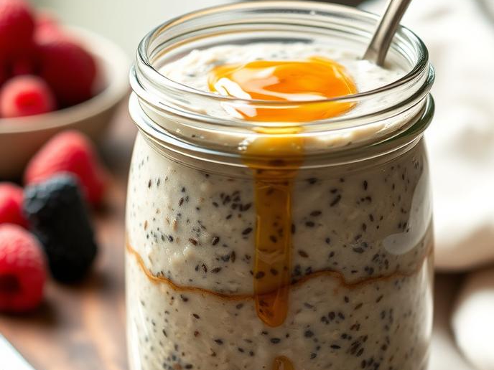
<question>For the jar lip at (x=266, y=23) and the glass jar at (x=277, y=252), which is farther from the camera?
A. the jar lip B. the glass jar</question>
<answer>A</answer>
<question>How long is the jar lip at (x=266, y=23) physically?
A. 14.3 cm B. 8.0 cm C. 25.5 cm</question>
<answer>B</answer>
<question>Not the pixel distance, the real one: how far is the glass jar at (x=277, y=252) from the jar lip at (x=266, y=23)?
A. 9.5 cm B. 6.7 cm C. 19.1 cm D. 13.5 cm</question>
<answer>A</answer>
